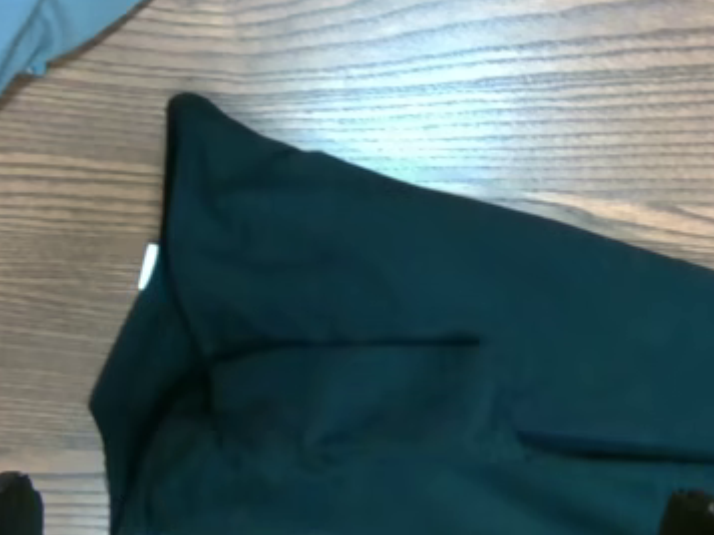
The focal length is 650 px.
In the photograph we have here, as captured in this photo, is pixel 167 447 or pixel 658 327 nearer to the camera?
pixel 167 447

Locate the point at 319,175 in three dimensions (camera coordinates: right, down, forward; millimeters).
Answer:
(-20, -49, 351)

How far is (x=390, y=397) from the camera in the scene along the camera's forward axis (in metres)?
0.370

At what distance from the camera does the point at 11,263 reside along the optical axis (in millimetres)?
343

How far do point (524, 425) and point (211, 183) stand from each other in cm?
22.6

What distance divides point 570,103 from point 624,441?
20.4 centimetres

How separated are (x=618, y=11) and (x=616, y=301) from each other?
16.7 cm

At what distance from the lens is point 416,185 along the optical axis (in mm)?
368

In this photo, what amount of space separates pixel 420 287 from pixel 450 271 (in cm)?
1.9

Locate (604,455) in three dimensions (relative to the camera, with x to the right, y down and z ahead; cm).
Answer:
(15.2, 11.6, 39.6)

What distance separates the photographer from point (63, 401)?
0.354 meters

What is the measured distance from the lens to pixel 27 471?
0.356m

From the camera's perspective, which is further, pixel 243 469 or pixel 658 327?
pixel 658 327

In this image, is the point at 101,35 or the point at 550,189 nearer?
the point at 101,35

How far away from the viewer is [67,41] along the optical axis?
30.0 centimetres

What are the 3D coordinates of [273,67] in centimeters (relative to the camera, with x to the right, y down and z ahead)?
(-4.4, -10.7, 35.0)

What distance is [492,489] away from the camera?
1.251ft

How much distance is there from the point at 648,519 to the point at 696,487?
0.036m

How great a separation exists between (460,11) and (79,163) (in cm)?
22.1

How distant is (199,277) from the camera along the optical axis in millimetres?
348

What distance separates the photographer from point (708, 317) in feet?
1.281
